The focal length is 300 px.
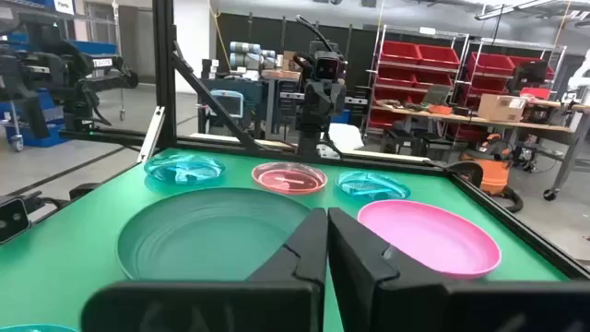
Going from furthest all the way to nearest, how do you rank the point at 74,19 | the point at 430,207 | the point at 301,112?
1. the point at 74,19
2. the point at 301,112
3. the point at 430,207

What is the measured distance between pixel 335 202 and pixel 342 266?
46.8cm

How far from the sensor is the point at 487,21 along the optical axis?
13.166 feet

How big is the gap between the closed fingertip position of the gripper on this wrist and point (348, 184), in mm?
509

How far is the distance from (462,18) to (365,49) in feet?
4.770

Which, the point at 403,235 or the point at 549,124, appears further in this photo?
the point at 549,124

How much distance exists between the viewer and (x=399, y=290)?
2.03 inches

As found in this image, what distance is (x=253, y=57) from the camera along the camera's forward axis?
8.721 feet

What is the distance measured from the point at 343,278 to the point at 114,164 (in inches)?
126.20

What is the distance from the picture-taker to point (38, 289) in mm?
287

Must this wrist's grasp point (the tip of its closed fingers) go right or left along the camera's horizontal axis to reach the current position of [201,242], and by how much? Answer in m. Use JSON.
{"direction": "left", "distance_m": 0.127}

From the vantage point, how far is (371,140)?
3592mm

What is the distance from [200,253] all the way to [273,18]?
3693 millimetres

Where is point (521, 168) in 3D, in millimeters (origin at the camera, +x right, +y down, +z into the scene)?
(2875, 0, 3805)

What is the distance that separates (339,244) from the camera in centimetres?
8.6

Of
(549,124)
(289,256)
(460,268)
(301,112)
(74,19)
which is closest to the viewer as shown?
(289,256)

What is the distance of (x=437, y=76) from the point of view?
3.788 meters

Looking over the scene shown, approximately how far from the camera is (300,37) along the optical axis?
140.66 inches

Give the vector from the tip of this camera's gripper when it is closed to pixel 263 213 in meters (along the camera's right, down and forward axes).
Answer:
(-0.058, 0.048, 0.333)

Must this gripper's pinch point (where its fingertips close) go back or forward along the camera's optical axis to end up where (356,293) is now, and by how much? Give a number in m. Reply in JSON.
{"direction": "back", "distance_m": 0.036}

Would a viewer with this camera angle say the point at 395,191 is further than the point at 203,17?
No

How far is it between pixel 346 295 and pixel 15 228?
440 mm

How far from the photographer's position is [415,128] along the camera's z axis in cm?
322.1

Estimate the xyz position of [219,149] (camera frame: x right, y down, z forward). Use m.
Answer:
(-0.188, -0.046, 0.747)

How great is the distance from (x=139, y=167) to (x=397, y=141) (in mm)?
2654

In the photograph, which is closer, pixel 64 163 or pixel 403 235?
pixel 403 235

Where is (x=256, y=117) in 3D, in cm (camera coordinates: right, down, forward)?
(-36.9, -47.7, 284.7)
